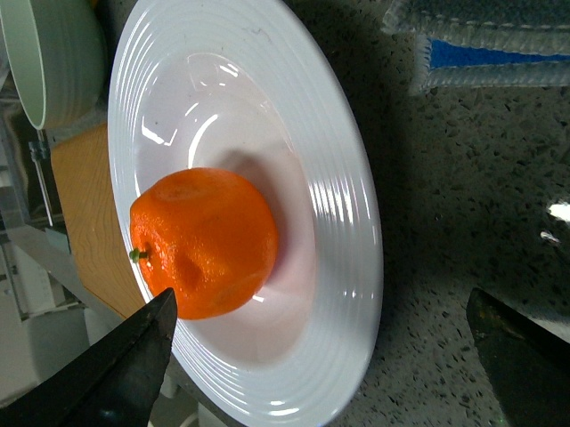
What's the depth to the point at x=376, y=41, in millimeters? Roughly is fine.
125 mm
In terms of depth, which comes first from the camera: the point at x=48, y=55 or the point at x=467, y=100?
The point at x=467, y=100
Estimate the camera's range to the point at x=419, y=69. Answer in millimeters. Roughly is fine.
111 mm
